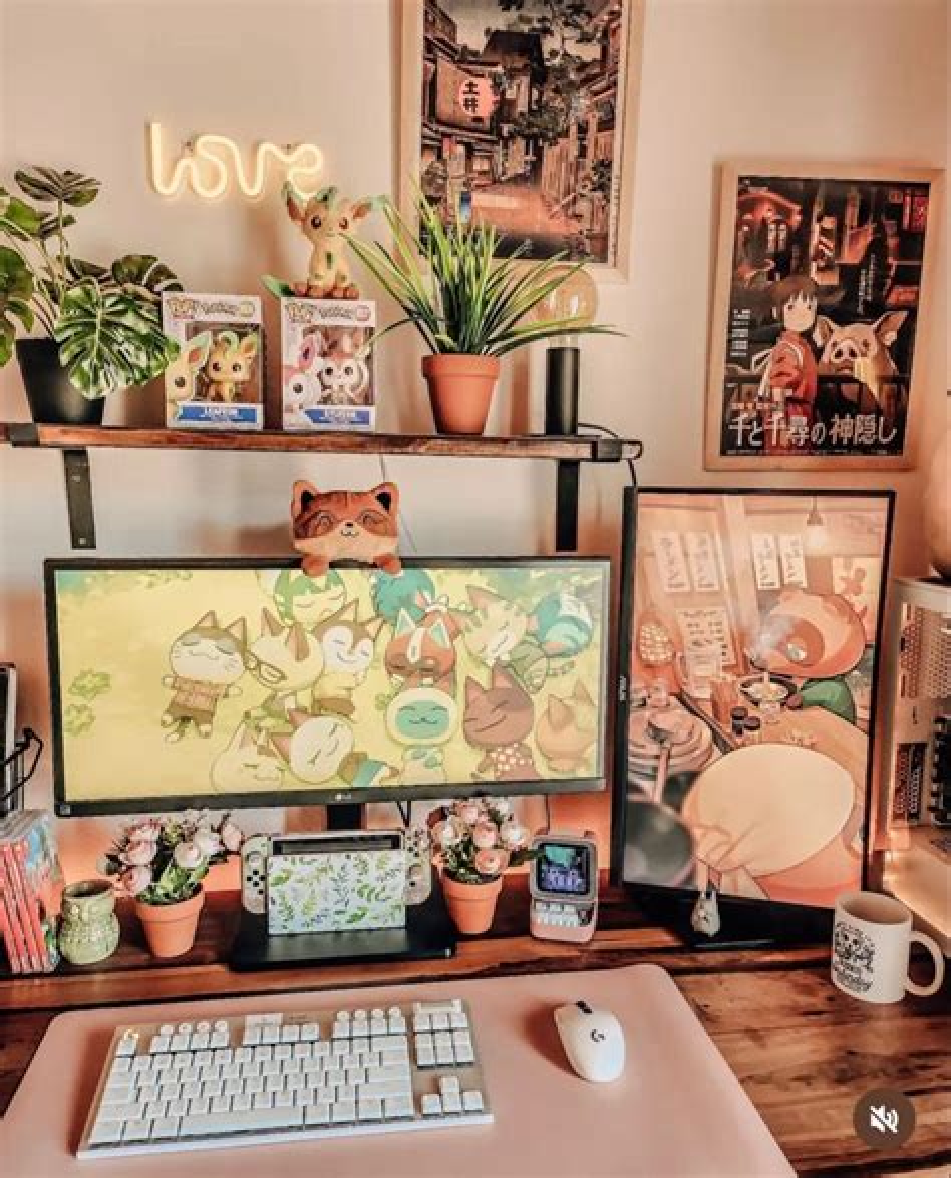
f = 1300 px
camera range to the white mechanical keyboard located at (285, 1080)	1.23m.
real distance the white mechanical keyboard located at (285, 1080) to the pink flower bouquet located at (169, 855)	0.37m.
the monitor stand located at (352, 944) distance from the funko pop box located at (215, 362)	0.69m.
